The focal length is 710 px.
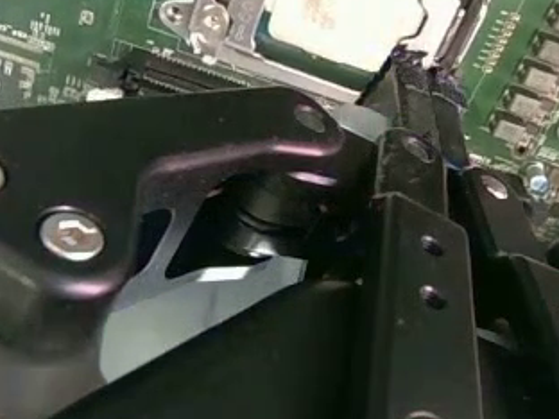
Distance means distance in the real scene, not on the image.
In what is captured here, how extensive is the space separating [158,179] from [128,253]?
0.01m

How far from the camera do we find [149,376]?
69 millimetres

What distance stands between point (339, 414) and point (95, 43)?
187mm

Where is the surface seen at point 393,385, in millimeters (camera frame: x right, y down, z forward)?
(11, 16, 67)

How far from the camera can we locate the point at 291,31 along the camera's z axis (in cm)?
21.4

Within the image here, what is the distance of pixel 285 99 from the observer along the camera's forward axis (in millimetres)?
111

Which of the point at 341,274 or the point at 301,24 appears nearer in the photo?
the point at 341,274

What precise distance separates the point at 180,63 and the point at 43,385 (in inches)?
6.85

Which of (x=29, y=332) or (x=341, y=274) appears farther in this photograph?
(x=341, y=274)

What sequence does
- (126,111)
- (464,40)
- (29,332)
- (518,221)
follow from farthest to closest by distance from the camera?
(464,40) > (518,221) > (126,111) > (29,332)

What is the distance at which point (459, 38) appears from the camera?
0.699ft

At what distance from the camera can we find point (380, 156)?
115mm

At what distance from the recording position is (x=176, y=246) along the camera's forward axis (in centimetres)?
10.0

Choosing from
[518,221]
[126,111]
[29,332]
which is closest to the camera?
[29,332]

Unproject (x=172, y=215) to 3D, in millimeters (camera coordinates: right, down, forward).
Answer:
(-14, 1, 95)

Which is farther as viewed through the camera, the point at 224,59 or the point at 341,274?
the point at 224,59

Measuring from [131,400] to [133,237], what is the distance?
0.02 meters

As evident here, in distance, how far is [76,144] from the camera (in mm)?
84

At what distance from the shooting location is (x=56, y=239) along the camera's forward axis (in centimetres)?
7.2

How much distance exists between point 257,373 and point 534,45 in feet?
0.59

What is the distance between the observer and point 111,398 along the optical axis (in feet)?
0.22

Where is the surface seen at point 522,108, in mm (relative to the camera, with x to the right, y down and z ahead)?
(80, -33, 225)
